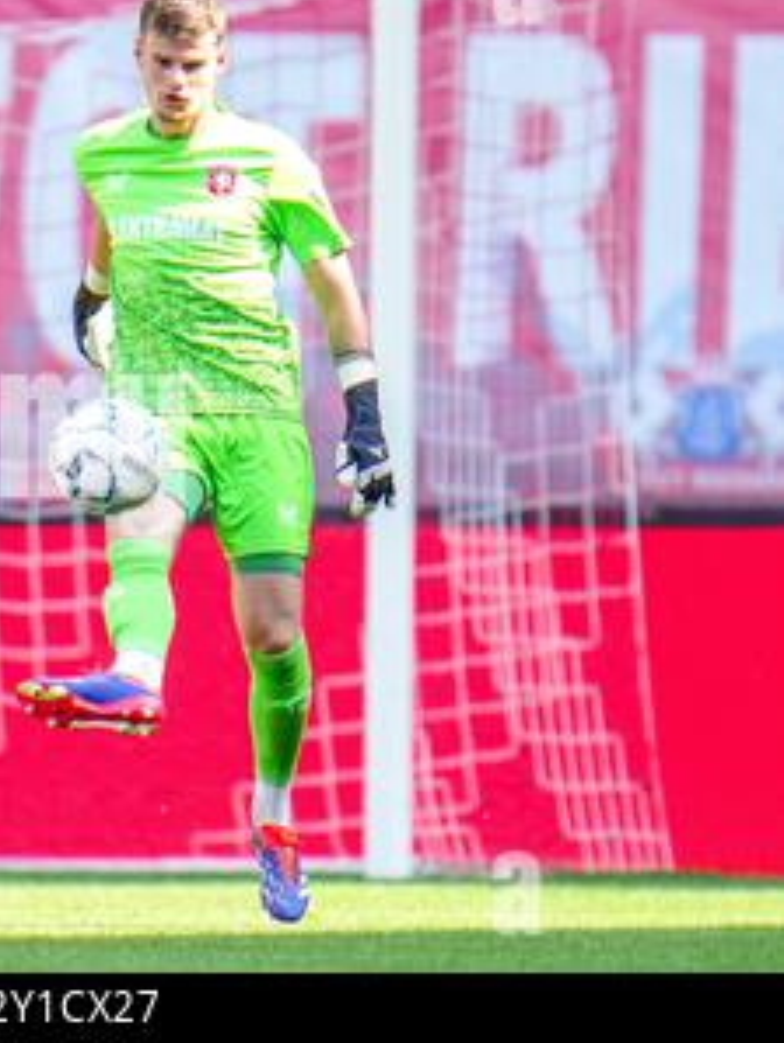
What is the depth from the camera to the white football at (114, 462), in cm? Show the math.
Edge pixels: (105, 395), (105, 515)
Physical size parallel to the image plane ≈ 28.1 cm
Apparent size = 515 − 395 = 120 px
Focal length ≈ 7960 px
Distance from the camera = focal length × physical size ÷ apparent size = 7960 × 28.1 ÷ 120 = 1864.0 cm
